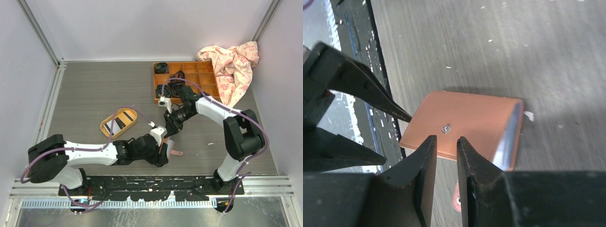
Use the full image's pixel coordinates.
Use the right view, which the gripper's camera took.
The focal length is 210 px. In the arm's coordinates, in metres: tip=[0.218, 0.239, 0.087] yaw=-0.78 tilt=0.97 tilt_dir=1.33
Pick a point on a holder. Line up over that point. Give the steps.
Holder: at (464, 120)
Going straight down, the gripper lands at: (468, 134)
Gap right in the image ≈ -0.008 m
Gap up in the image ≈ 0.011 m
Image right, in the arm's axes = (cos(yaw), sin(yaw)) = (cos(-0.78), sin(-0.78)) = (0.711, -0.703)
Image up, in the arm's axes = (-sin(yaw), cos(yaw)) = (0.703, 0.711)
Move = gap right · image right + gap up · image up = -0.008 · (0.711, -0.703) + 0.011 · (0.703, 0.711) = (0.002, 0.013) m
New position = tip + move = (0.218, 0.239) + (0.002, 0.013) = (0.220, 0.252) m
Length of the move = √(0.002² + 0.013²) = 0.013 m
Lined up already (within 0.02 m)? 0.013 < 0.02, so yes
